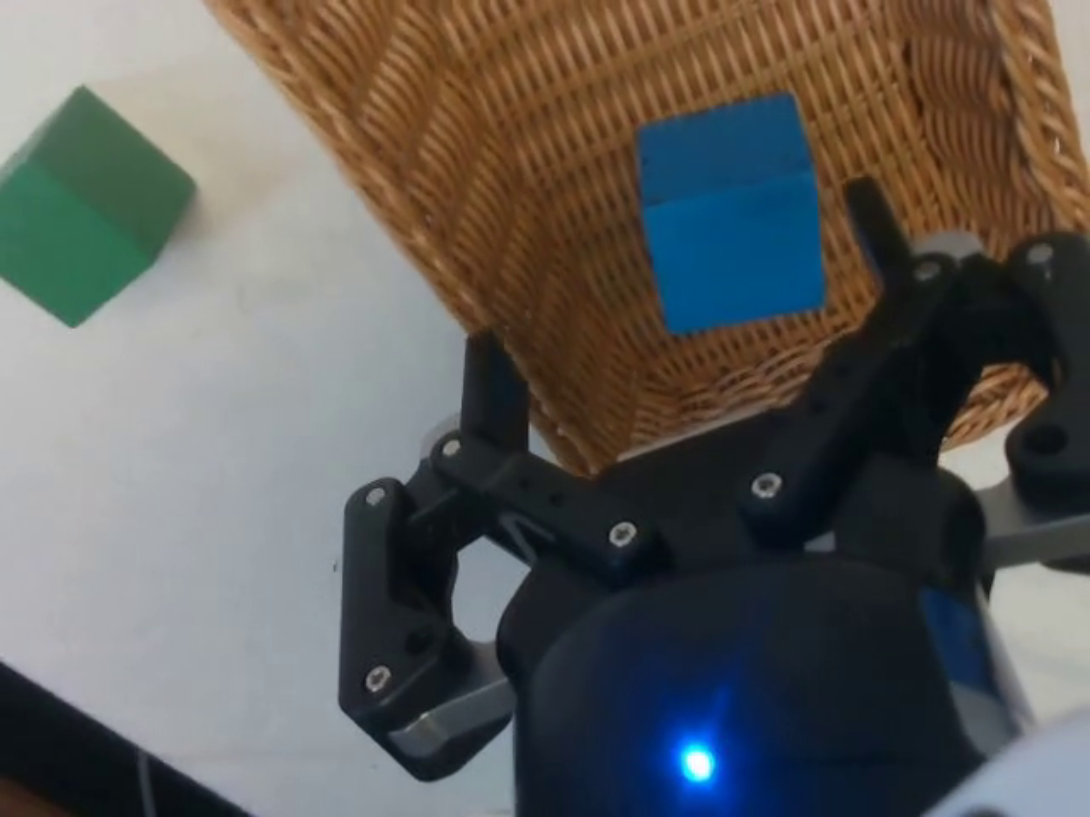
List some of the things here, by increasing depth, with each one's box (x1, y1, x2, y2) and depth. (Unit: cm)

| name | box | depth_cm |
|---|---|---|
| blue cube | [639, 94, 824, 334] | 30.7 |
| green cube | [0, 87, 196, 327] | 33.7 |
| brown wicker basket | [208, 0, 1090, 471] | 34.9 |

